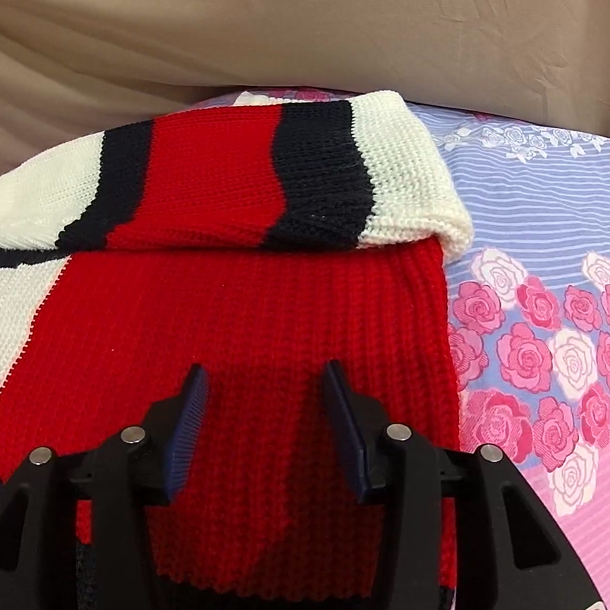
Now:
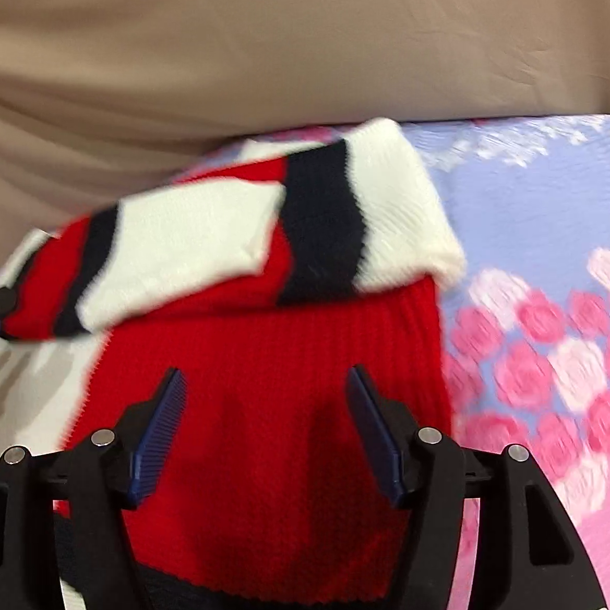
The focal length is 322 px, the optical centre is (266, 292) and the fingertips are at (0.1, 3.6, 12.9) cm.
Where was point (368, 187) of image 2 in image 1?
[375, 147]
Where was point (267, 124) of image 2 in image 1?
[265, 79]
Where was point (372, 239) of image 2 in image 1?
[377, 194]
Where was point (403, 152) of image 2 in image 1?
[411, 121]
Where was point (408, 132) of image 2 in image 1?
[411, 110]
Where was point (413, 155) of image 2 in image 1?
[420, 126]
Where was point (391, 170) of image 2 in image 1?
[399, 135]
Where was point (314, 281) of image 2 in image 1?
[312, 227]
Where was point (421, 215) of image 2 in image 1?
[431, 177]
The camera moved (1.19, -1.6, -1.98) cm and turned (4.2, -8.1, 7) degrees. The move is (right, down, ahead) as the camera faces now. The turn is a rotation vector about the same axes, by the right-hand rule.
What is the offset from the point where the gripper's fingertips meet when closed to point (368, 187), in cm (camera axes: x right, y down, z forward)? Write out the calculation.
Same point in image 1: (375, 147)
Lens distortion: large, but it mostly cancels out here
With the camera's turn undone = (375, 147) rotated by (-4.2, 8.1, -7) degrees = (406, 152)
Parallax in x = 406 - 368 = 38 px
Pixels from centre = 406 - 266 = 140 px
Depth = (focal length * move right - pixels from centre * move ahead) / parallax = (322 * 1.19 - 140 * (-1.98)) / 38 = (383.18 - (-277.2)) / 38 = 660.38 / 38 = 17.4 cm
Right of the camera ~ 6.0 cm
Down from the camera ~ -6.1 cm
Offset = (right, down, depth) - fingertips = (6.0, -6.1, 17.4) - (0.1, 3.6, 12.9) = (5.9, -9.7, 4.5) cm
Between the fingers? no
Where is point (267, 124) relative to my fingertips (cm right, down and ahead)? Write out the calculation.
Same point in image 1: (265, 79)
Lens distortion: too large to triangulate
Depth by eye ~ 29.4 cm
Right of the camera ~ 0.2 cm
Down from the camera ~ -17.0 cm
Offset = (right, down, depth) - fingertips = (0.2, -17.0, 29.4) - (0.1, 3.6, 12.9) = (0.1, -20.6, 16.5) cm
Between the fingers? no
